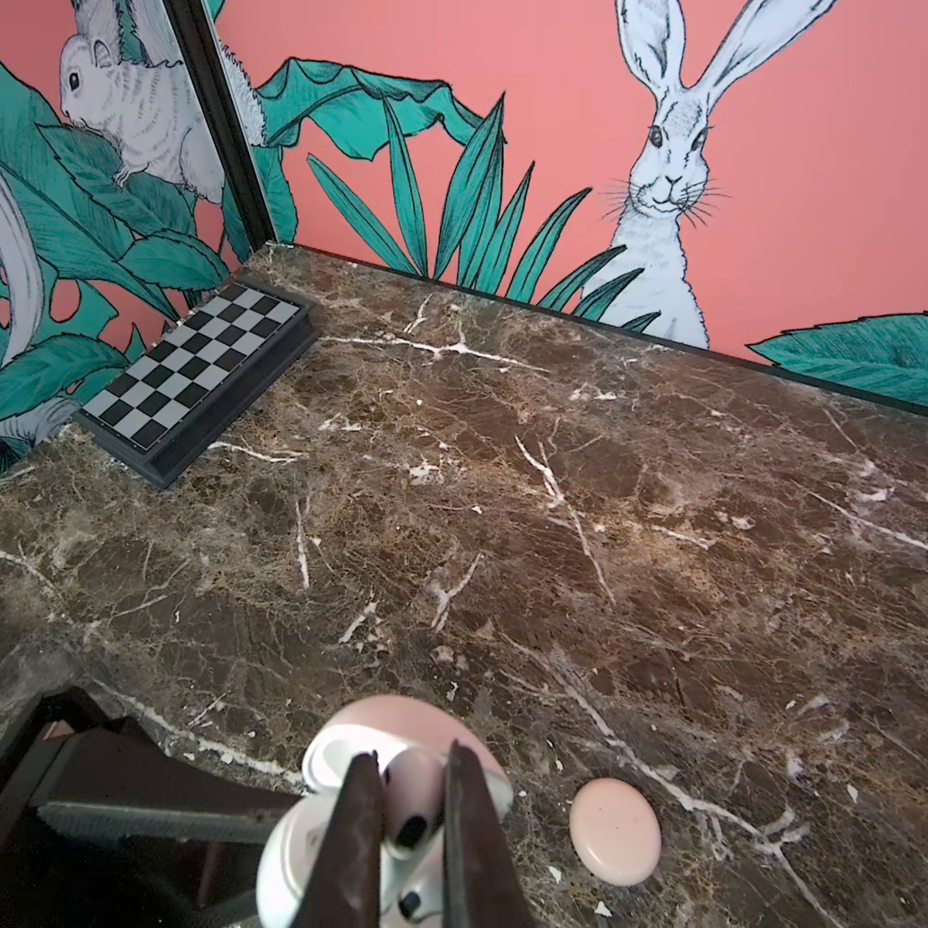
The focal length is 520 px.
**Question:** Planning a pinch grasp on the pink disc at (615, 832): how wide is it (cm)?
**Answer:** ~4.9 centimetres.

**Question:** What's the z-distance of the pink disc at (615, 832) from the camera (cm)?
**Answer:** ~29.6 centimetres.

